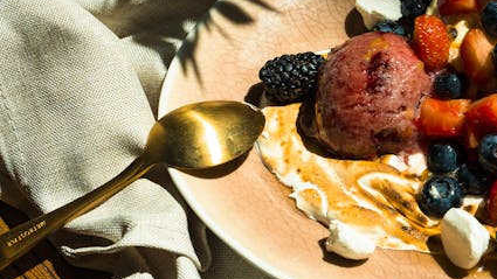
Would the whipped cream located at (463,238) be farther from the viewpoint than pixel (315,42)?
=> No.
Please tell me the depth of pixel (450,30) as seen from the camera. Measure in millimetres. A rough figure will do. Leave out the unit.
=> 646
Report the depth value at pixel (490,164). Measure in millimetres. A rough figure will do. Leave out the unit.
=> 600
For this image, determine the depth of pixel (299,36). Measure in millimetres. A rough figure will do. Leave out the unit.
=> 671
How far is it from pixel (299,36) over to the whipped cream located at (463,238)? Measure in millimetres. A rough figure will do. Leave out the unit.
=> 127
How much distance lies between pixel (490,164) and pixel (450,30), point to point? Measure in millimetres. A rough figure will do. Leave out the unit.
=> 62
